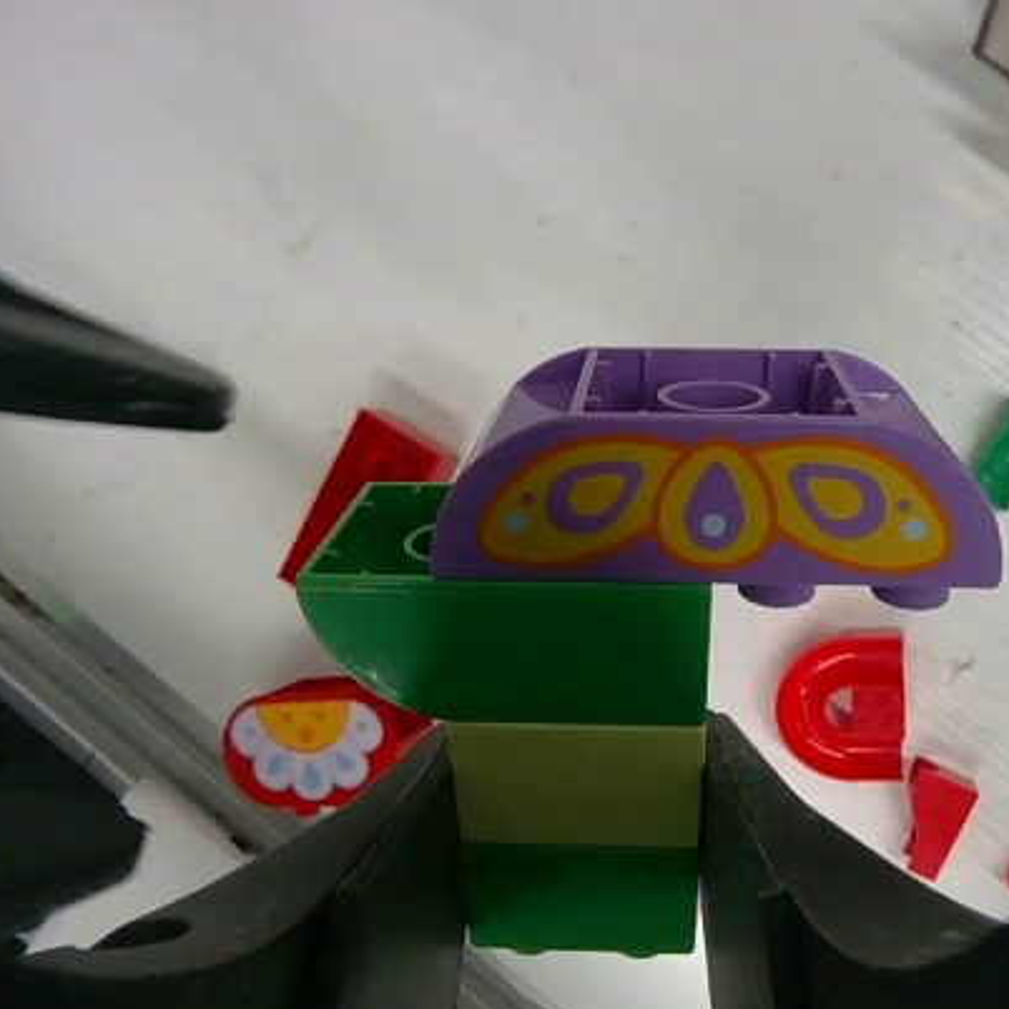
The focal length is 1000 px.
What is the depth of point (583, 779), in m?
0.13
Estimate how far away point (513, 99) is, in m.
0.31
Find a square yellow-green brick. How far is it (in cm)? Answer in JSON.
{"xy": [535, 784], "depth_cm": 12.7}
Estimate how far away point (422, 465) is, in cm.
31.4
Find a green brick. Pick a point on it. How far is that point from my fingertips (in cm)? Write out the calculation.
Where the fingertips would meet: at (587, 737), depth: about 14.9 cm
Green brick: at (453, 651), depth: about 11.6 cm
Ahead = object depth - fingertip depth = 11.6 - 14.9 = -3.3 cm
Right of the fingertips: about -1.5 cm
Down from the fingertips: about -1.4 cm
Straight-line distance = sqrt(ahead^2 + right^2 + down^2) = sqrt((-3.3)^2 + (-1.5)^2 + (-1.4)^2) = 3.9 cm
